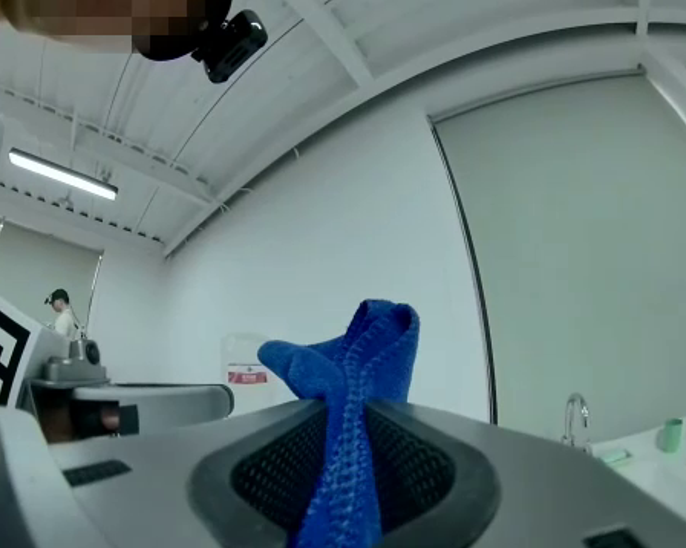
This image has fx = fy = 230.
<question>How far away does the surface at 487,285 sit from the point where this was shot?
[a] 1934 mm [b] 8833 mm [c] 905 mm [d] 4133 mm</question>
<answer>c</answer>
<question>How far is the surface at 503,380 from where the picture was taken?
[a] 7655 mm [b] 767 mm [c] 3555 mm [d] 1651 mm</question>
<answer>b</answer>
<question>What distance separates the surface at 544,423 from the cloth located at 345,437?
[a] 1062 mm [b] 556 mm</question>
<answer>a</answer>
